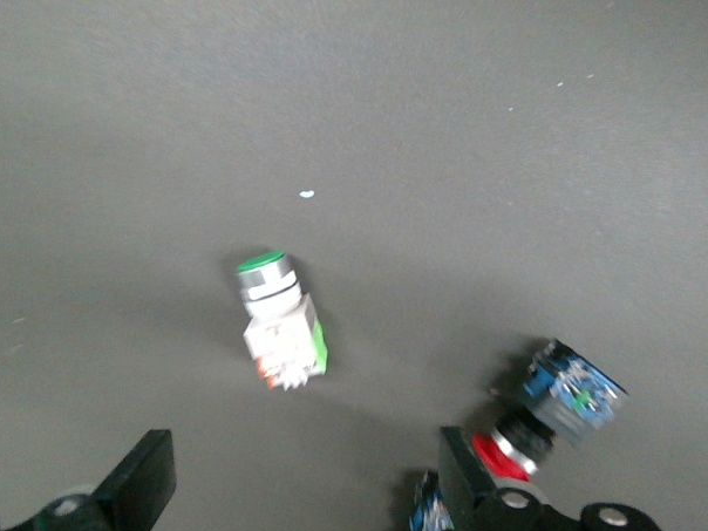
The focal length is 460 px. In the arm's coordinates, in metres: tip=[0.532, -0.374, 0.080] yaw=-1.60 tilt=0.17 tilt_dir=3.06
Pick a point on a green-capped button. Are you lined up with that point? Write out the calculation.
Green-capped button: at (280, 324)
Going straight down, the gripper lands at: (316, 380)
Gap right in the picture ≈ -0.016 m
Gap up in the picture ≈ 0.032 m
Picture right, in the arm's axes = (cos(yaw), sin(yaw)) = (cos(-1.60), sin(-1.60)) = (-0.029, -1.000)
Picture up, in the arm's axes = (-sin(yaw), cos(yaw)) = (1.000, -0.029)
Move = gap right × picture right + gap up × picture up = -0.016 × (-0.029, -1.000) + 0.032 × (1.000, -0.029) = (0.032, 0.015) m
Goal = tip + move = (0.532, -0.374) + (0.032, 0.015) = (0.564, -0.359) m
Distance to move = √(0.032² + 0.015²) = 0.035 m
Lined up (within 0.02 m)? 0.035 ≥ 0.02, so no
